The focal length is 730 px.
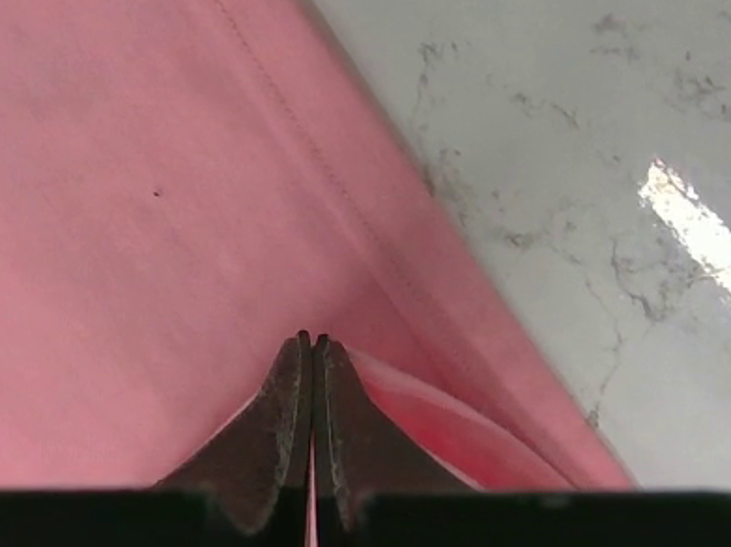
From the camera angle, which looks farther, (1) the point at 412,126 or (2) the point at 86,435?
(2) the point at 86,435

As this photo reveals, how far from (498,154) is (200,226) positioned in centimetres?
8.0

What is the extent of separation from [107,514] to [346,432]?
0.06 meters

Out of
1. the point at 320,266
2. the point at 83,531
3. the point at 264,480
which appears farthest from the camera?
the point at 320,266

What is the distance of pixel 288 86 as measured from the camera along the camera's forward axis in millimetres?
181

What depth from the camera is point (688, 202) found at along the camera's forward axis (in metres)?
0.16

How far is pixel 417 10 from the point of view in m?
0.17

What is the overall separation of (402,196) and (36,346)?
0.12 m

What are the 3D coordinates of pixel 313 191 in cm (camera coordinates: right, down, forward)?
(-1.3, -2.1, 18.5)

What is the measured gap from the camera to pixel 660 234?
6.57 inches

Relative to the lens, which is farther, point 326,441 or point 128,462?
point 128,462

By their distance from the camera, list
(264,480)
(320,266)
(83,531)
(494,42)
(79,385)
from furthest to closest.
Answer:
1. (79,385)
2. (320,266)
3. (494,42)
4. (264,480)
5. (83,531)

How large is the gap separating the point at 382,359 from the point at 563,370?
4.4cm

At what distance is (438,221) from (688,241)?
0.183 feet

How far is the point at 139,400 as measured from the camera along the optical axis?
210 mm

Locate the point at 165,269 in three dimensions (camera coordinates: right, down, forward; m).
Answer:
(-0.055, -0.001, 0.200)

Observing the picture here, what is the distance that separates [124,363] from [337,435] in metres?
0.13

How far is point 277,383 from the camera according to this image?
118 mm

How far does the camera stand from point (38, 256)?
209mm

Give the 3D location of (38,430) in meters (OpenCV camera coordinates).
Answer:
(-0.102, 0.049, 0.222)

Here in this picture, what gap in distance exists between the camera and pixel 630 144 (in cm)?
16.5

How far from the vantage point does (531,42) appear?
0.17 meters

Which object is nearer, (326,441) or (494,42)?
(326,441)
